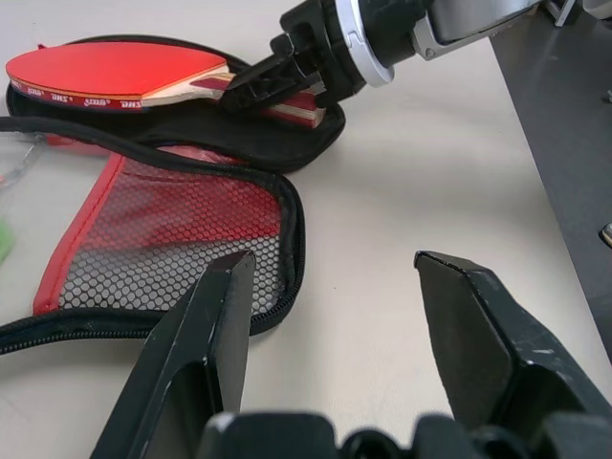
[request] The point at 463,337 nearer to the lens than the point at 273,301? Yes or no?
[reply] yes
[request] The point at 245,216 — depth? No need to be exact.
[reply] 22 cm
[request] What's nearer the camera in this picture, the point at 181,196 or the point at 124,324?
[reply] the point at 124,324
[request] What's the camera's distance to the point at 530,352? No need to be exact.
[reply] 6 cm
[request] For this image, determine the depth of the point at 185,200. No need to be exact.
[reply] 22 cm
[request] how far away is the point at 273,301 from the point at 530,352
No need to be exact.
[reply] 13 cm
